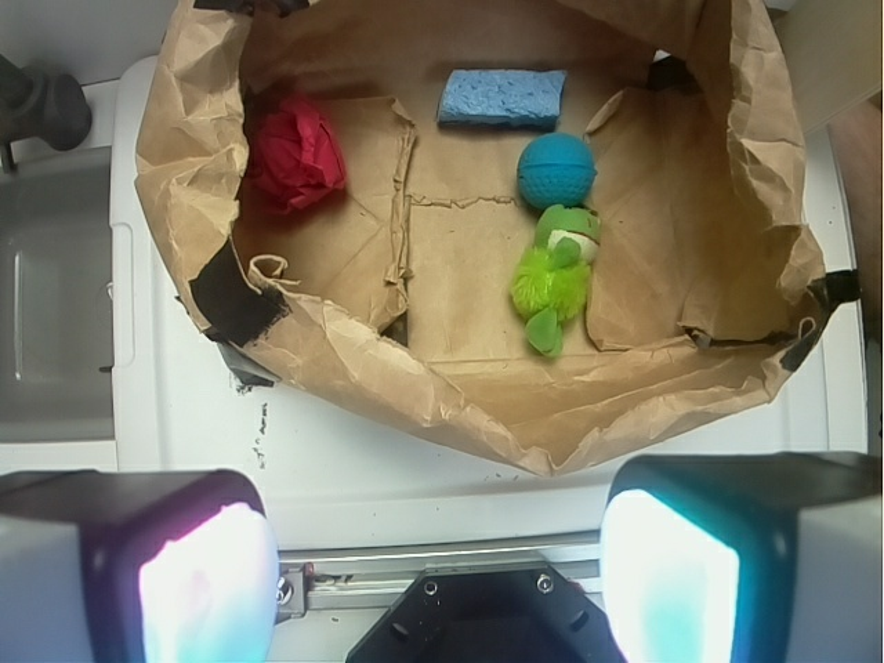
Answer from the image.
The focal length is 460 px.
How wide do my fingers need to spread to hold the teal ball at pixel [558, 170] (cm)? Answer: Roughly 3.9 cm.
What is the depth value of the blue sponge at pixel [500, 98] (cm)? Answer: Roughly 24.0 cm.
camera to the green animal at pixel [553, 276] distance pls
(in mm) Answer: Roughly 223 mm.
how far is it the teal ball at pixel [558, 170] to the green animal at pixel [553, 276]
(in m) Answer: Roughly 0.053 m.
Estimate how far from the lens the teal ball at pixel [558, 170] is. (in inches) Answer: Roughly 8.8 in.
